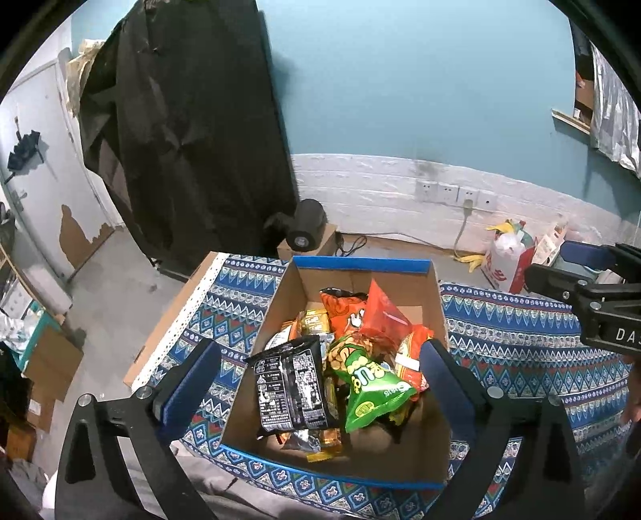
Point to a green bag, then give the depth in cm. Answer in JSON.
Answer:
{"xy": [367, 379], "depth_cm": 22.6}

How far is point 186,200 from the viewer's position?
0.58 m

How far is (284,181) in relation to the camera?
36.76 inches

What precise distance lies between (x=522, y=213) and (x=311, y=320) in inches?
37.26

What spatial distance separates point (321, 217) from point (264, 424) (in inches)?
35.26

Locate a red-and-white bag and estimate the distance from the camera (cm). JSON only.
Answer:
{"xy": [509, 256], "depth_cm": 65.0}

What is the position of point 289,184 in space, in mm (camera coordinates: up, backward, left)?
(351, -968, 120)

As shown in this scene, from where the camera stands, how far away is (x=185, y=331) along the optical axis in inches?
17.40

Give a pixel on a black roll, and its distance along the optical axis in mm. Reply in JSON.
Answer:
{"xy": [306, 236], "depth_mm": 916}

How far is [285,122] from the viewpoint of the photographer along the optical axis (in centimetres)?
83.3

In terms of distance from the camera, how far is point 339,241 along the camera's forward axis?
1136 mm

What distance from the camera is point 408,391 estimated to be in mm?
210

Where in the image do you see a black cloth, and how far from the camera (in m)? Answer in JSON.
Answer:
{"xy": [188, 132], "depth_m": 0.471}

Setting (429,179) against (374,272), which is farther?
(429,179)

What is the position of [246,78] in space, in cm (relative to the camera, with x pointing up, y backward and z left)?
(60.5, -57.7, 22.7)

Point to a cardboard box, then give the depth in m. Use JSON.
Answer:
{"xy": [434, 296], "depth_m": 0.319}

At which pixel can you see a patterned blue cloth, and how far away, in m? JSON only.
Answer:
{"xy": [517, 340], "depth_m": 0.330}

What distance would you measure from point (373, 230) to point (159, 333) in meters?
0.92

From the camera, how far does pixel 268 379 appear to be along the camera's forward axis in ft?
0.77

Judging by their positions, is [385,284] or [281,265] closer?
[385,284]

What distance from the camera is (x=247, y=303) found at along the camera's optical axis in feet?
1.59

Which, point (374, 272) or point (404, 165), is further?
point (404, 165)

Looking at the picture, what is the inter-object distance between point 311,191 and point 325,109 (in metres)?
0.37
